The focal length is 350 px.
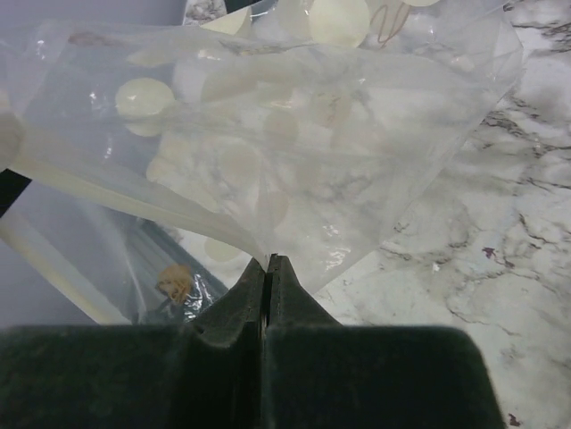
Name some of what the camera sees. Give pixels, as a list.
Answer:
- bag [294, 134]

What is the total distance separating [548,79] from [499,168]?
2.74 inches

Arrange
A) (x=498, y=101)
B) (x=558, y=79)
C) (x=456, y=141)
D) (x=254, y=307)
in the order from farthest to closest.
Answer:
(x=456, y=141), (x=498, y=101), (x=558, y=79), (x=254, y=307)

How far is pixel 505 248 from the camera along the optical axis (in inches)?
10.83

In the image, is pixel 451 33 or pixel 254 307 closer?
pixel 254 307

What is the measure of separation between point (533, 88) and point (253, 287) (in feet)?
0.895

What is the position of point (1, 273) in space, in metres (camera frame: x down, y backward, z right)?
(0.091, -0.565, -0.469)

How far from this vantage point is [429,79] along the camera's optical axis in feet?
0.989

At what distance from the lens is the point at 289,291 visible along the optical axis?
0.324 feet

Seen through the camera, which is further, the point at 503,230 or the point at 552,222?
the point at 503,230

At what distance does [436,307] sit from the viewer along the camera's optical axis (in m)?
0.313

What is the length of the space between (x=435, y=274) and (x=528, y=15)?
21.3 centimetres

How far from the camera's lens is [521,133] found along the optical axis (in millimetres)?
264

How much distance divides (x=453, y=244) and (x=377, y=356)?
0.990 ft

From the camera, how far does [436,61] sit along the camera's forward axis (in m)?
0.301

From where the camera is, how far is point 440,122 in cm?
29.7

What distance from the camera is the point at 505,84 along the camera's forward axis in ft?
0.878

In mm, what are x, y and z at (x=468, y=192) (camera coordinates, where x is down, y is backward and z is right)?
(-20, -290, 151)
